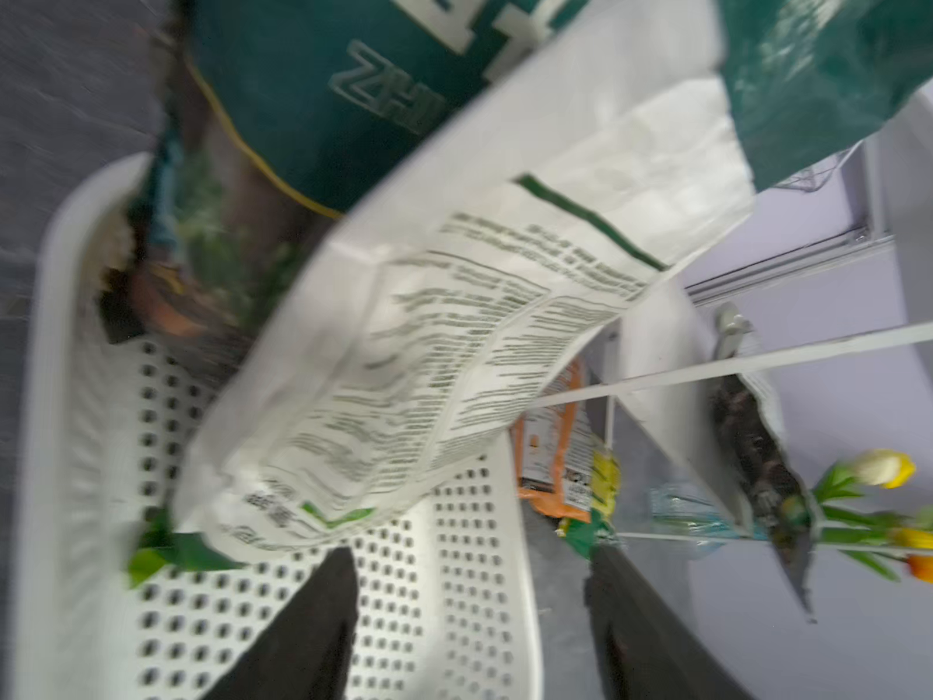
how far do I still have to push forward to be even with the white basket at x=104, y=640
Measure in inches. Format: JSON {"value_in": 2}
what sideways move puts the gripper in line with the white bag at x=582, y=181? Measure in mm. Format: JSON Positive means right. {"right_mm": 27}
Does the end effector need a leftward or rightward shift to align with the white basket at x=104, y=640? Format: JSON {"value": "left"}
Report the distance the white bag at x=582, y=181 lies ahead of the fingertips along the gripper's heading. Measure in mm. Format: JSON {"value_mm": 39}
